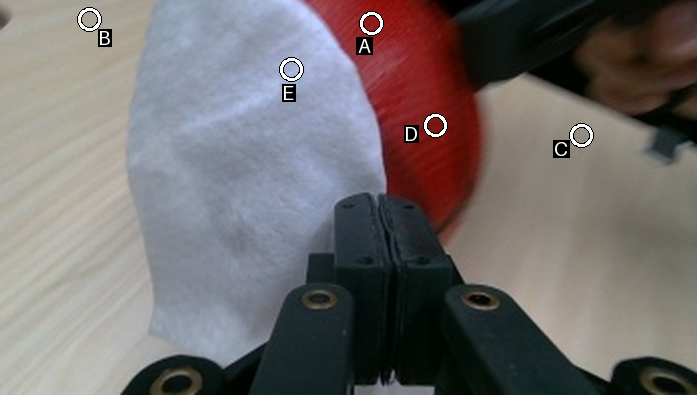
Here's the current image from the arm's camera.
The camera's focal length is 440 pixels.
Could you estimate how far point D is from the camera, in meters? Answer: 0.132
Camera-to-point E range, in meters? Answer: 0.097
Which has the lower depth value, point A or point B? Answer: point A
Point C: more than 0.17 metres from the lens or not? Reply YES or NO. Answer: YES.
